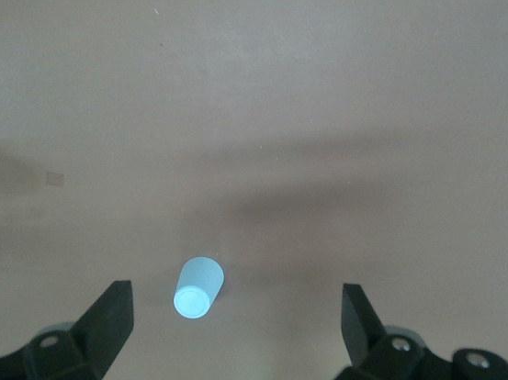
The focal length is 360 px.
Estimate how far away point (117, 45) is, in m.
0.550
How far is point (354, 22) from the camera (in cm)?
53.4
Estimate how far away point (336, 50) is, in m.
0.543
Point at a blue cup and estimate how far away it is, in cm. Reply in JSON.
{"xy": [201, 278], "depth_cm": 56.4}
